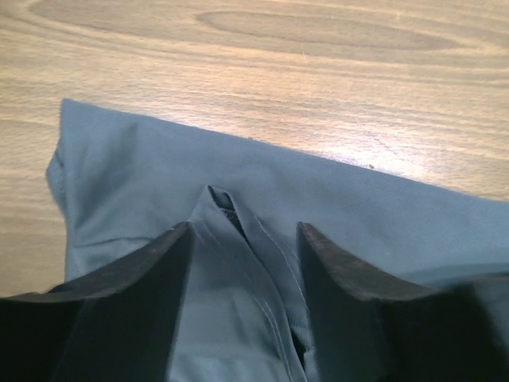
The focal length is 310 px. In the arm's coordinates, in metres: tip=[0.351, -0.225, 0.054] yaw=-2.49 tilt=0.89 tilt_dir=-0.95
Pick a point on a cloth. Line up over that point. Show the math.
Cloth: pixel (130, 175)
Going straight down, the gripper lands at: (244, 224)
Error right in the image ≈ -0.067 m
Error up in the image ≈ 0.027 m
Image right, in the arm's axes = (cos(yaw), sin(yaw)) = (cos(-2.49), sin(-2.49)) = (-0.795, -0.606)
Image up, in the arm's axes = (-sin(yaw), cos(yaw)) = (0.606, -0.795)
Move = error right × image right + error up × image up = -0.067 × (-0.795, -0.606) + 0.027 × (0.606, -0.795) = (0.070, 0.019) m
New position = tip + move = (0.351, -0.225) + (0.070, 0.019) = (0.421, -0.206) m
Distance to move = √(0.070² + 0.019²) = 0.073 m
Lined up already (within 0.02 m)? 0.073 ≥ 0.02, so no
